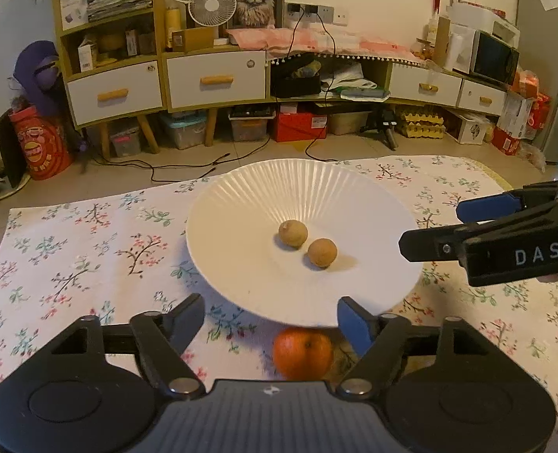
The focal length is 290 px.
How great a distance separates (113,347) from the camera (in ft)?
0.267

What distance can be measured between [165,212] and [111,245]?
74 mm

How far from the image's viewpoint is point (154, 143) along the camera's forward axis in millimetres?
1080

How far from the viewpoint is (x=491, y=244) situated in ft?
0.314

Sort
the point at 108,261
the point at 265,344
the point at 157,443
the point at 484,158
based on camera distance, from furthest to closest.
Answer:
the point at 484,158 → the point at 108,261 → the point at 265,344 → the point at 157,443

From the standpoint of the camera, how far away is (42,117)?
2.761 ft

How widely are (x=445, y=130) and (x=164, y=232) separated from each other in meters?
1.679

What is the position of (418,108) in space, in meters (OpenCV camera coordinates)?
(0.710, -0.605, 1.285)

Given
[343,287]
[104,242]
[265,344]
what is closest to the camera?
[265,344]

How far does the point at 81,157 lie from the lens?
110.7 centimetres

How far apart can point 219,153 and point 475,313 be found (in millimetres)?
1047

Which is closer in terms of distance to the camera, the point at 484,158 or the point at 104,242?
the point at 104,242

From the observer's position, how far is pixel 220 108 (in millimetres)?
1101

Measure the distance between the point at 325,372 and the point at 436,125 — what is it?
153.8 cm

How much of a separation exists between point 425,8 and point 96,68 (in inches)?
63.61

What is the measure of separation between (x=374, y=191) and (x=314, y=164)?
0.247 feet

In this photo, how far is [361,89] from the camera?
1.080 metres

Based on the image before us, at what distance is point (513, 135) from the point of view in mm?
1333

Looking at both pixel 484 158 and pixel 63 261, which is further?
pixel 484 158

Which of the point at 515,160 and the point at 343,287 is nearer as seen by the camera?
the point at 343,287

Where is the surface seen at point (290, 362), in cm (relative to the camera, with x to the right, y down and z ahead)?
(0.8, 8.8, 17.5)

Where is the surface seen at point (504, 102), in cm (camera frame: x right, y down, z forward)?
(140.7, -78.1, 128.9)

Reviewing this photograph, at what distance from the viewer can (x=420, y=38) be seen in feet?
3.993
